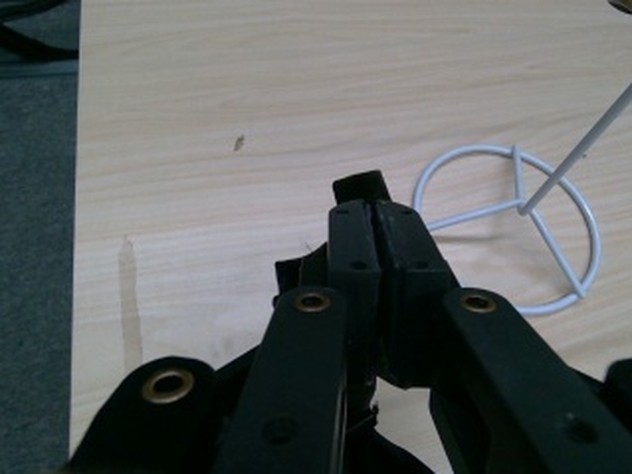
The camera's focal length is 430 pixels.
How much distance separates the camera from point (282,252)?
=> ~0.28 m.
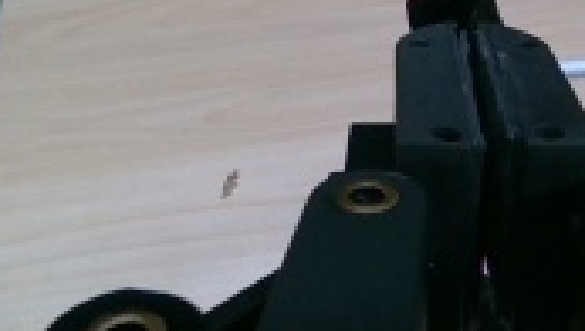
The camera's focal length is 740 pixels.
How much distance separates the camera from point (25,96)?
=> ~0.39 m.
